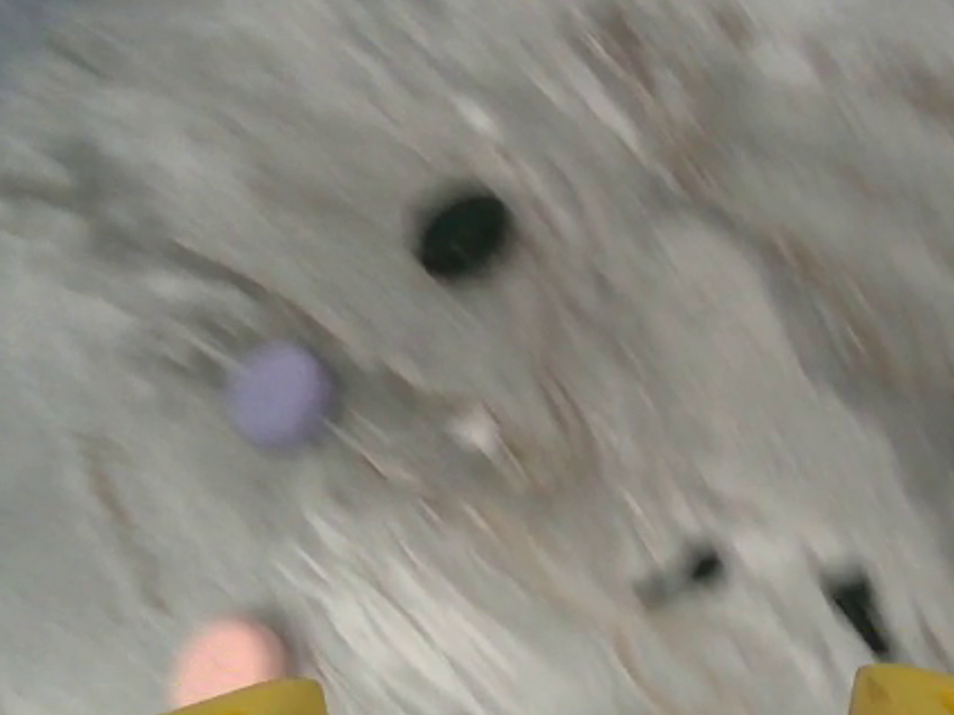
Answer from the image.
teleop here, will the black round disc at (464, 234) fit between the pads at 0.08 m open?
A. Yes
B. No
A

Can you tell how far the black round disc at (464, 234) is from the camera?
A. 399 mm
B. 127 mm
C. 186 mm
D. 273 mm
A

